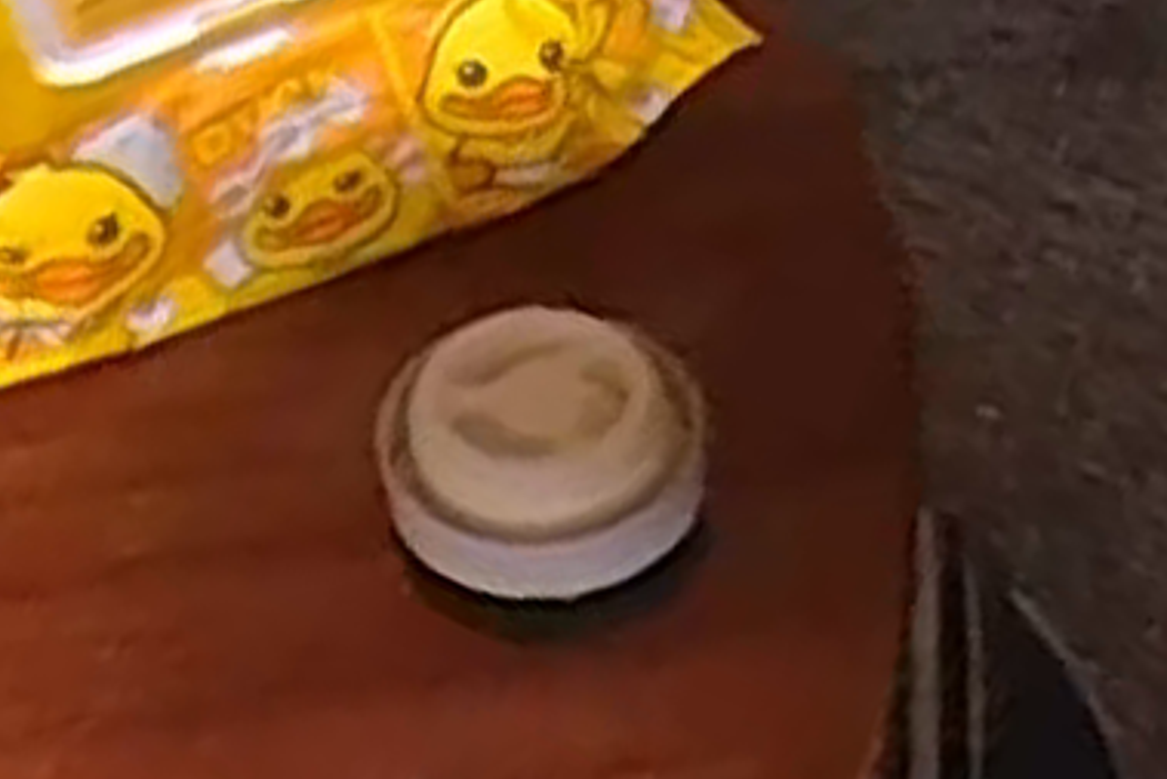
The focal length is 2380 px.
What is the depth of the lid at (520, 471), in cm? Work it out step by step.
Edges: (374, 453), (706, 453)
True span ~ 6.9 cm
Span in pixels = 706 - 374 = 332 px
Distance from the camera = focal length * true span / span in pixels = 2380 * 6.9 / 332 = 49.5 cm
